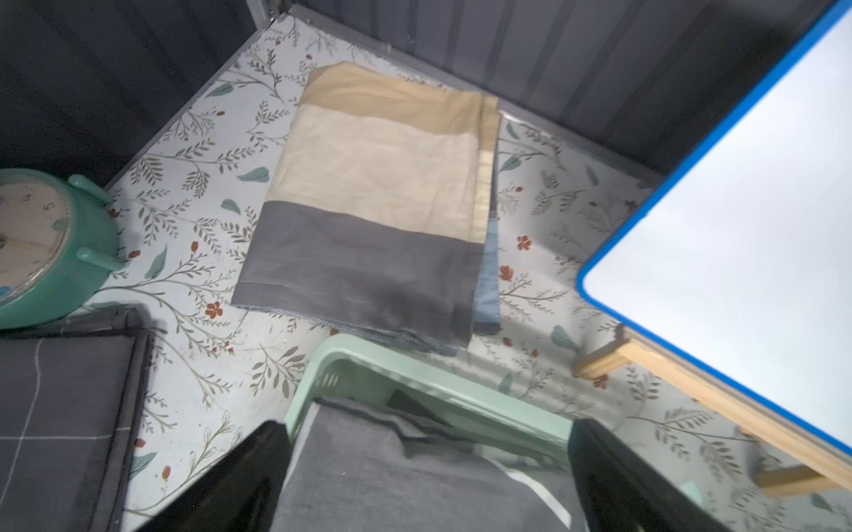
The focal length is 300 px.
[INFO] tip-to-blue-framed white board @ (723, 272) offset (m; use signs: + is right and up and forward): 0.171, 0.008, 0.088
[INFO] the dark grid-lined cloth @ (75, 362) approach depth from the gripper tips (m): 0.107
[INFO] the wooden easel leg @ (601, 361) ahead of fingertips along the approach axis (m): 0.130
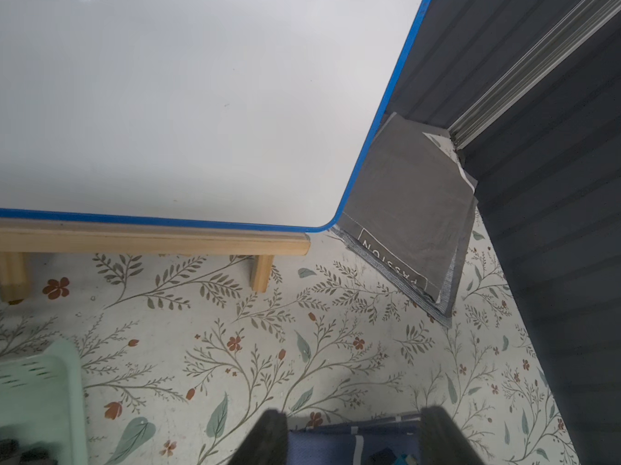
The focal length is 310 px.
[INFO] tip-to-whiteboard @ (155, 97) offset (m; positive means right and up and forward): -0.108, 0.080, 0.125
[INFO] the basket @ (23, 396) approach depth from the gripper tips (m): 0.086
